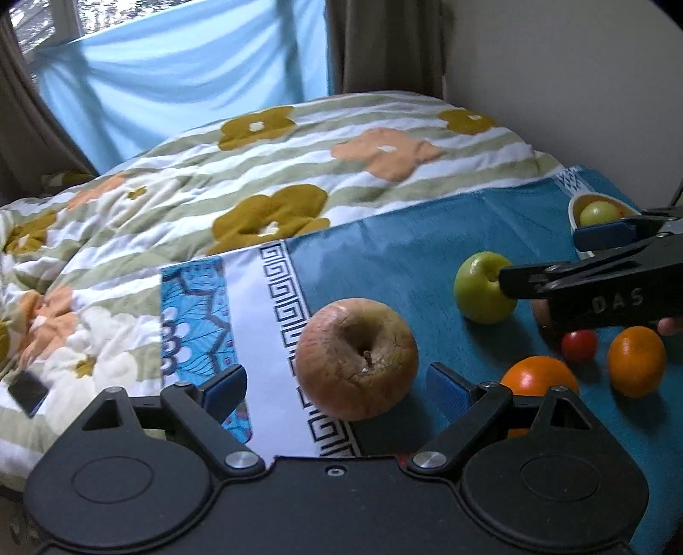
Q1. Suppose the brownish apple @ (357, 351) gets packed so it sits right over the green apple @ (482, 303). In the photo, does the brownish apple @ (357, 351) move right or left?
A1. Right.

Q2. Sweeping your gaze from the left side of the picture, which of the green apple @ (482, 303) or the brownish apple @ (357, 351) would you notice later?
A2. The green apple.

